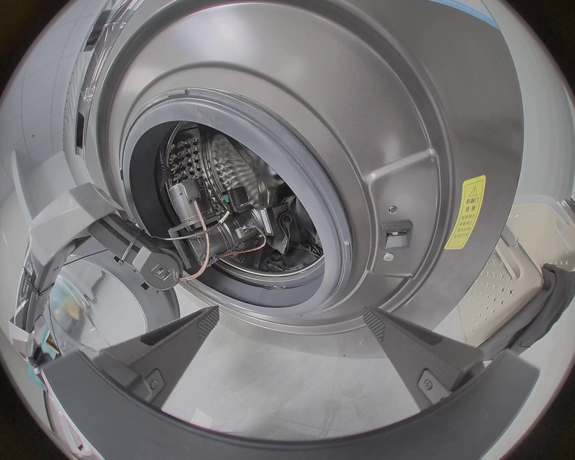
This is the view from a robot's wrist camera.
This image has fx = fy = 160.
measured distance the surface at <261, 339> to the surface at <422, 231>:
53.1 centimeters.
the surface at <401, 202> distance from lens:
8.1 centimeters.
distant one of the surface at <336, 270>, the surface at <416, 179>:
The surface at <336, 270>.
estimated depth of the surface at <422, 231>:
8.5 centimeters.
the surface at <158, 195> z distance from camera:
21.6 centimeters.
